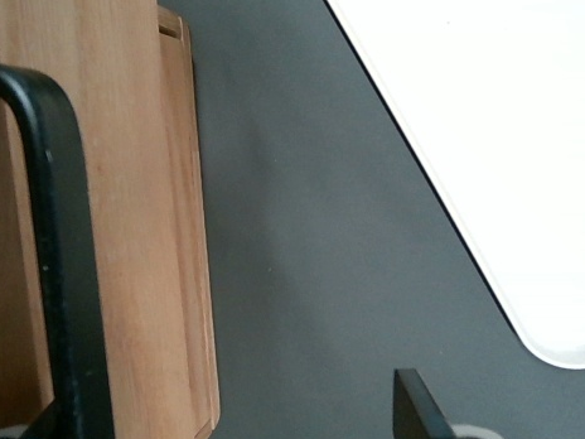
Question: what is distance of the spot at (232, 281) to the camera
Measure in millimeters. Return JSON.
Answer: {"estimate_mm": 412}

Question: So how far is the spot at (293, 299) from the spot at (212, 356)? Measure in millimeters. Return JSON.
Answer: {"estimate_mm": 92}

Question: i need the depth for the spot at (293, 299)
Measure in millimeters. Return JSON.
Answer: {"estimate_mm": 399}

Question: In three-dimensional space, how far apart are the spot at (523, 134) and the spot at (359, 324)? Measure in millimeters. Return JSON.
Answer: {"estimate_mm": 182}

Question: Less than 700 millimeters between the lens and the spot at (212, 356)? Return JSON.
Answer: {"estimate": true}

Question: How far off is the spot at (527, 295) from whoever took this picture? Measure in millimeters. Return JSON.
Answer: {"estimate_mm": 344}

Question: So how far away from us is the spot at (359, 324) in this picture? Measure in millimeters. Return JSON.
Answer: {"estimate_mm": 385}

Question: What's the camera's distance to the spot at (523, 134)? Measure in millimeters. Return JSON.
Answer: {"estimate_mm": 328}

